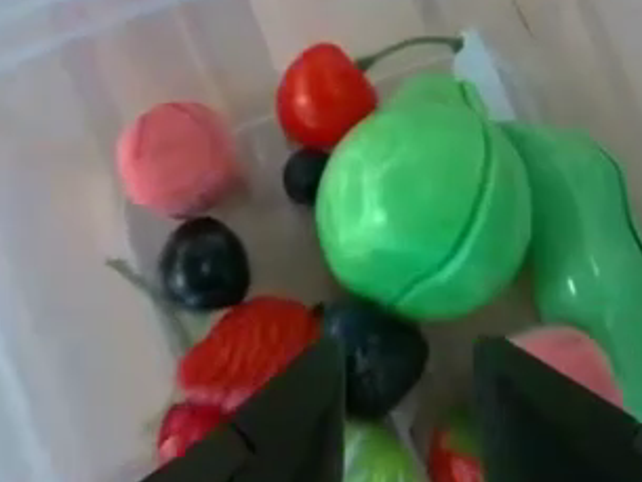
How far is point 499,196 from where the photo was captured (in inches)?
5.57

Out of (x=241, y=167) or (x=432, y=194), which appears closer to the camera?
(x=432, y=194)

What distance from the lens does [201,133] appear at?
0.548 ft

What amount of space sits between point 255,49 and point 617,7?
10.1 cm

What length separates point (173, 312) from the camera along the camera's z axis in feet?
0.612

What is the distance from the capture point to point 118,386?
187mm

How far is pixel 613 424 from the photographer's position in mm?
72

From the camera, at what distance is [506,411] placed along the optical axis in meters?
0.086

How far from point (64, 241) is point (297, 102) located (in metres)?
0.074

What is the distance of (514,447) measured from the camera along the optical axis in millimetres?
83

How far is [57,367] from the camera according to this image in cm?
18.6

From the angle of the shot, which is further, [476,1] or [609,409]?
[476,1]

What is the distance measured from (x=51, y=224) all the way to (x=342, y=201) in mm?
88

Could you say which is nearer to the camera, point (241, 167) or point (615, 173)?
point (615, 173)

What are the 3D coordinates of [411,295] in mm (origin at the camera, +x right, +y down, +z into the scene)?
(20, 12, 147)

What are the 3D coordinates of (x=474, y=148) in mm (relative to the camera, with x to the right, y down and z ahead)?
(32, -19, 140)

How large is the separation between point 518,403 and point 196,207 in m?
0.110

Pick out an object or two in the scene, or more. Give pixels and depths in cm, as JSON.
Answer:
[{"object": "pink berry", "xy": [175, 154], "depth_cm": 16.5}, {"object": "long green pod", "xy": [596, 278], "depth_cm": 14.8}, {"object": "red cherry", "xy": [323, 93], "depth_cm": 16.4}, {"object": "strawberry", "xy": [245, 346], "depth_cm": 15.9}, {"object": "dark berry", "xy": [375, 356], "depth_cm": 15.7}]
